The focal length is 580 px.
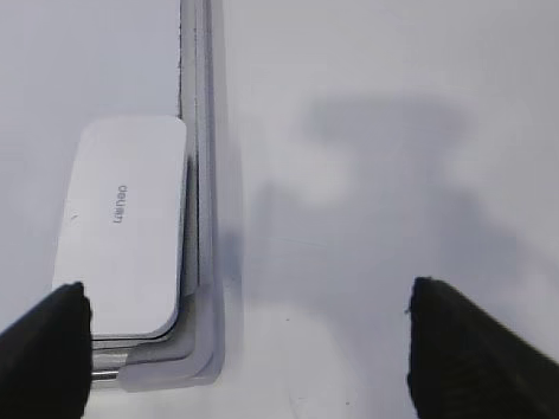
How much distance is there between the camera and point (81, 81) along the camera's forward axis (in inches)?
15.41

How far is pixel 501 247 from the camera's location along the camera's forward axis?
33.8 cm

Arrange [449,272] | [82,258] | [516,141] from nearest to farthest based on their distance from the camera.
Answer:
[82,258], [449,272], [516,141]

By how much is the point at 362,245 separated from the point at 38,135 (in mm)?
217

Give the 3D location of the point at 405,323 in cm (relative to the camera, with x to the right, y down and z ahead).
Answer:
(6.7, 6.1, 31.6)

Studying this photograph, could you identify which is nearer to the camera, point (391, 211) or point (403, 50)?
point (391, 211)

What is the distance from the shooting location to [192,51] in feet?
1.315

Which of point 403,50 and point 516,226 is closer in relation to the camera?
point 516,226

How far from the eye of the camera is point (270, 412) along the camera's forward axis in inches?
11.56

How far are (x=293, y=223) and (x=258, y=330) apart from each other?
6.9 cm

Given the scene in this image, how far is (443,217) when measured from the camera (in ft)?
1.144

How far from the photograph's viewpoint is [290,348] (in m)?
0.310

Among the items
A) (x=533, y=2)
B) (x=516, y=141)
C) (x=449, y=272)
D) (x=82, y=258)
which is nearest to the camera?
(x=82, y=258)

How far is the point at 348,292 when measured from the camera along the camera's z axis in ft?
1.067

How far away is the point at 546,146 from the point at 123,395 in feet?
0.956

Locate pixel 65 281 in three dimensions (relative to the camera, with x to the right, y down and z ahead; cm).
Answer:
(-10.6, 3.6, 28.5)

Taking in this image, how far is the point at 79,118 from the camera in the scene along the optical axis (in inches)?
14.77

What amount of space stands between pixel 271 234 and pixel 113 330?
4.29 inches

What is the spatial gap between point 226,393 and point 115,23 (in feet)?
0.904

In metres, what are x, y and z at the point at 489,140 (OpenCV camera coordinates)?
(0.133, -0.044, 0.377)

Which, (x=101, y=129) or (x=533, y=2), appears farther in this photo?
(x=533, y=2)

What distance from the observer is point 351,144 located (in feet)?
1.231

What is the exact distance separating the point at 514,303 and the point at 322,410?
119 mm
